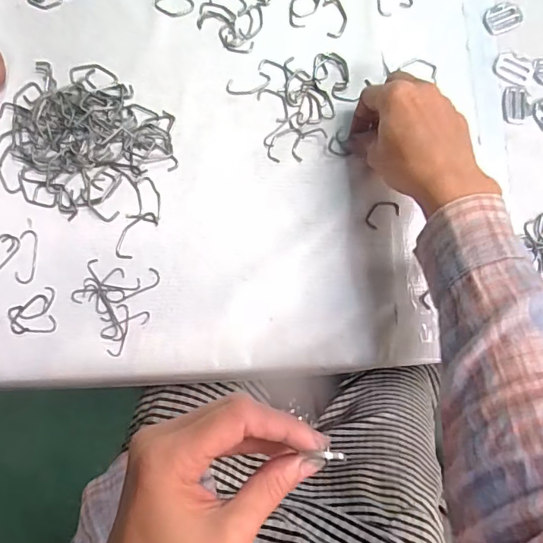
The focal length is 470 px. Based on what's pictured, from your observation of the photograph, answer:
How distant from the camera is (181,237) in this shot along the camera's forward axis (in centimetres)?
38.2

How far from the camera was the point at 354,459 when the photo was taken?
19.74 inches

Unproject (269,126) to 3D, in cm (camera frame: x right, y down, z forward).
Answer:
(-0.2, -12.4, 40.0)

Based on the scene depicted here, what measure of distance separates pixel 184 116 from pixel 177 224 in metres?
0.09

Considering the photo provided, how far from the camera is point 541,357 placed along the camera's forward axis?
248mm

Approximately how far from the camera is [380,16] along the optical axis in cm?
42.2

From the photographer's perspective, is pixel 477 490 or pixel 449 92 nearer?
pixel 477 490

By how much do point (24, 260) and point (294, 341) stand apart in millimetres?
227

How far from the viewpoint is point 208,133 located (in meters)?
0.40

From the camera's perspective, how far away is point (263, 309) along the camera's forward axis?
0.38 metres

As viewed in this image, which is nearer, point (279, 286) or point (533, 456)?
point (533, 456)

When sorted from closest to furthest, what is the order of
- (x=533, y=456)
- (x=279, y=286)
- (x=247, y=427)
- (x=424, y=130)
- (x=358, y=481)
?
(x=247, y=427) → (x=533, y=456) → (x=424, y=130) → (x=279, y=286) → (x=358, y=481)

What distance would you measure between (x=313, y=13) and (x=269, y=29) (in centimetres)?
4.2

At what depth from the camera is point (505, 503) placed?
0.782ft

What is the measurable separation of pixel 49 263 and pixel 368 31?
338 mm

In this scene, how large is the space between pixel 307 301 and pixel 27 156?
0.850 ft

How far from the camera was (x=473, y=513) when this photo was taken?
10.00 inches

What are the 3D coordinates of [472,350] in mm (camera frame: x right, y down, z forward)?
(114, 45, 265)

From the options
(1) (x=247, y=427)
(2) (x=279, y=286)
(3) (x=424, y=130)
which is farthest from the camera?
(2) (x=279, y=286)

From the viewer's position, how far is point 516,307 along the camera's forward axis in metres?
0.26

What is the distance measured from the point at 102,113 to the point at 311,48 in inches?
7.41

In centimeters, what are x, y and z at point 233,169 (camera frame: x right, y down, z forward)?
(-3.2, -8.6, 39.5)

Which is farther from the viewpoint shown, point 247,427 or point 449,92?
point 449,92
